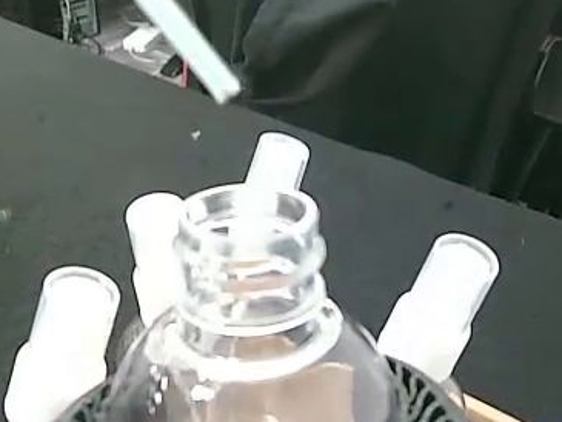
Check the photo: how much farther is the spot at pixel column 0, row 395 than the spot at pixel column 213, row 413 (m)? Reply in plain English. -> The depth of the spot at pixel column 0, row 395 minus the depth of the spot at pixel column 213, row 413 comes out to 0.204 meters.
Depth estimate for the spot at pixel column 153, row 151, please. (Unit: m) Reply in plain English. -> The spot at pixel column 153, row 151 appears at a camera distance of 0.459 meters.
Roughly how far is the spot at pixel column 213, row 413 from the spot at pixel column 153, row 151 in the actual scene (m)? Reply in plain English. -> The straight-line distance between the spot at pixel column 213, row 413 and the spot at pixel column 153, row 151 is 0.371 meters.
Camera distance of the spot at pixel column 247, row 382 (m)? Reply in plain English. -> The depth at the spot at pixel column 247, row 382 is 0.102 meters.
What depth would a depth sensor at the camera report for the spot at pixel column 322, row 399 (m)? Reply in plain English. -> The spot at pixel column 322, row 399 sits 0.103 meters from the camera.
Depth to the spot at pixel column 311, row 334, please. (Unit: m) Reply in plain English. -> Along the camera's viewing axis, the spot at pixel column 311, row 334 is 0.103 meters out.
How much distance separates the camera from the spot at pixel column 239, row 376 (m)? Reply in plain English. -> In camera coordinates, the spot at pixel column 239, row 376 has a depth of 0.102 meters.
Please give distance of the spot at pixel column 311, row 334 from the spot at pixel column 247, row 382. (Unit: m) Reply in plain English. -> Going straight from the spot at pixel column 311, row 334 to the spot at pixel column 247, row 382 covers 0.012 meters.
